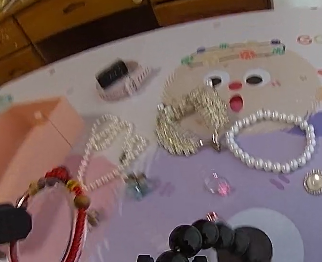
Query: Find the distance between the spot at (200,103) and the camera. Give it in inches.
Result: 11.4 in
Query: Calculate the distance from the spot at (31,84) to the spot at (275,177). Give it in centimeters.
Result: 45.3 cm
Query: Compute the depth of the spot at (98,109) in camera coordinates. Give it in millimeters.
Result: 367 mm
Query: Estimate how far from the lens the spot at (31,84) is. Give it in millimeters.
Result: 509 mm
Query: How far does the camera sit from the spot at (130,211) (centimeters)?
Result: 24.7 cm
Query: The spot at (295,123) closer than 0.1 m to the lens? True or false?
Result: false
